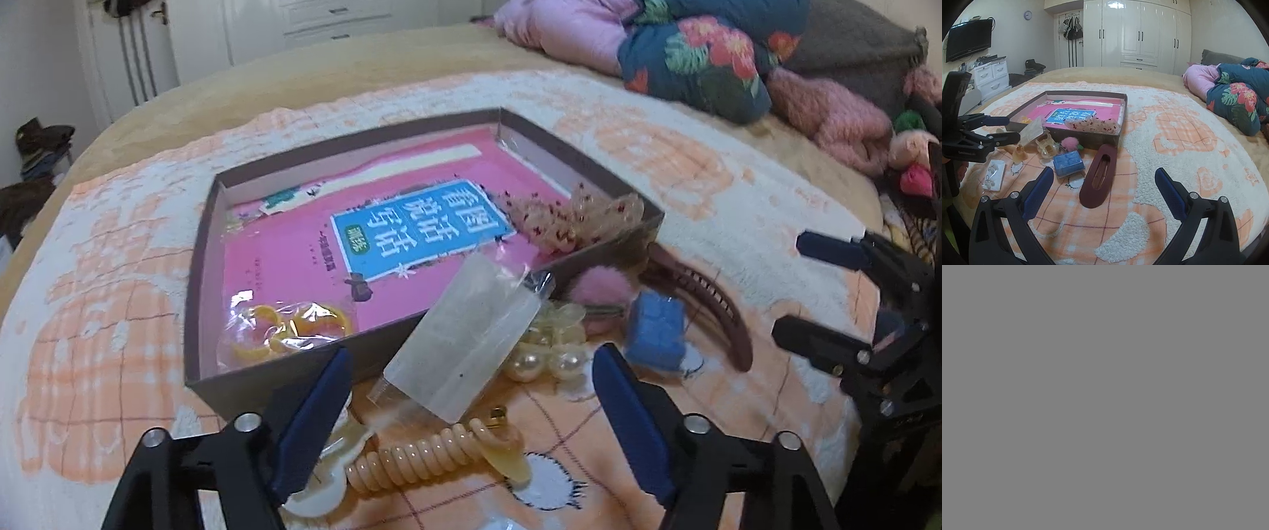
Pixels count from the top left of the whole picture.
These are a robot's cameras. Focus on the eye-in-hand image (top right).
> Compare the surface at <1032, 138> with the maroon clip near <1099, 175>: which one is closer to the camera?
maroon clip near <1099, 175>
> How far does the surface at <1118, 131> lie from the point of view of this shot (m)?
0.241
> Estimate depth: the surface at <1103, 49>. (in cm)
217.9
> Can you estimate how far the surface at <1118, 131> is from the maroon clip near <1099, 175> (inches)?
4.2
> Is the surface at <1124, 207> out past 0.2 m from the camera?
Nope.
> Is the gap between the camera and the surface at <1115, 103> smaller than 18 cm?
Nope.
